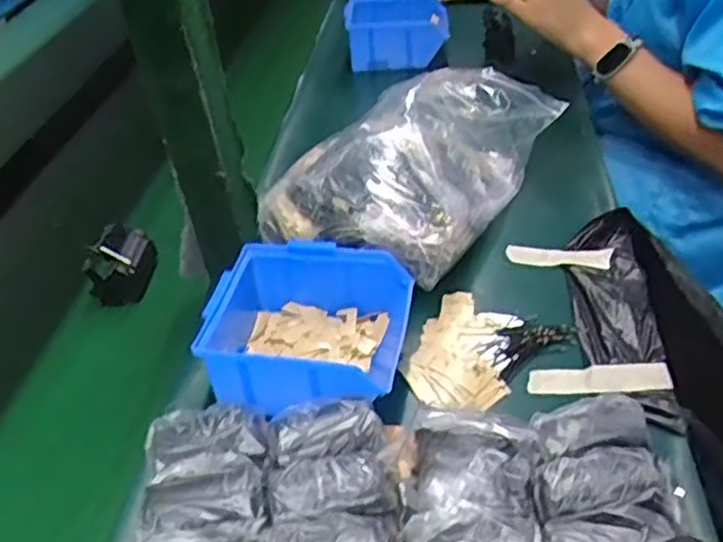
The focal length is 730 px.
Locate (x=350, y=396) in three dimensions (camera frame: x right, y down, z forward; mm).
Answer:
(-7, 82, 479)

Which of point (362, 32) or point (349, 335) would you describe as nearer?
point (349, 335)

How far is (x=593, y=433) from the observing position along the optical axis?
436 mm

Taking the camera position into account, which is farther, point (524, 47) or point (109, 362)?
point (524, 47)

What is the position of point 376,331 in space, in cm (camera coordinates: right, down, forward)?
(1.2, 4.6, 56.6)

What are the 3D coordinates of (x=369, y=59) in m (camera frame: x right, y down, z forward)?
(0.010, -0.278, 0.964)

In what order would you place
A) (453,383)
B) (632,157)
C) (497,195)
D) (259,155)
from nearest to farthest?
(453,383), (497,195), (259,155), (632,157)

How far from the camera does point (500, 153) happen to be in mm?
746

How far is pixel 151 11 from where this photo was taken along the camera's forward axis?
46.6cm

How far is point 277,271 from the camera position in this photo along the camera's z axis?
0.581 m

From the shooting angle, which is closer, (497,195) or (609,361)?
(609,361)

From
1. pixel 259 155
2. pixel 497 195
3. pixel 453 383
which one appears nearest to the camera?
pixel 453 383

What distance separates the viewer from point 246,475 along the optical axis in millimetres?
432

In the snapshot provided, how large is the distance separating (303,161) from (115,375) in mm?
254

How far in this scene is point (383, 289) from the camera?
0.567m

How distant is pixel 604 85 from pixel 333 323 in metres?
0.496

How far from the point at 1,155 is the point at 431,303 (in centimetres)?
79.9

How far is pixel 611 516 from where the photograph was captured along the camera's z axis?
1.272 ft

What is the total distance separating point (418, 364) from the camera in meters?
0.550

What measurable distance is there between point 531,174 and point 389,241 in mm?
203

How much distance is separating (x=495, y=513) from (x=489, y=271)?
27.4 cm

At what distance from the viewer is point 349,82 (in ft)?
3.168

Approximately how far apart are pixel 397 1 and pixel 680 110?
37.7cm
